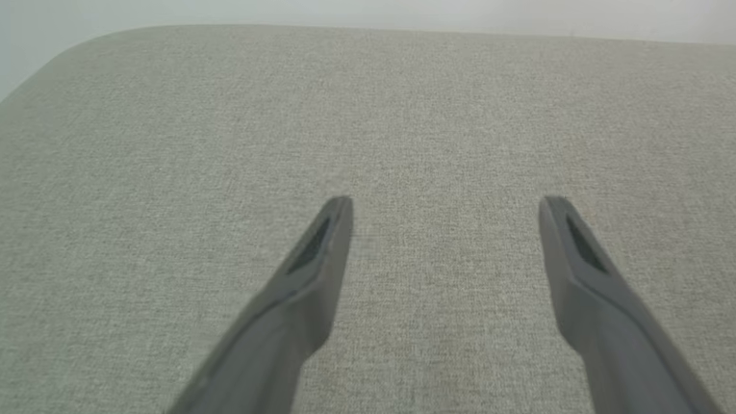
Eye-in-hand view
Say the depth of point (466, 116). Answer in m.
approx. 0.309 m
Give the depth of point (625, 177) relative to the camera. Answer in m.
approx. 0.259 m
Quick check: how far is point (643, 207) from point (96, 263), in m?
approx. 0.287 m
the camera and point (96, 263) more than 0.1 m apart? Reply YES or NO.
YES
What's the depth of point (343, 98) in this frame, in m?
approx. 0.334 m
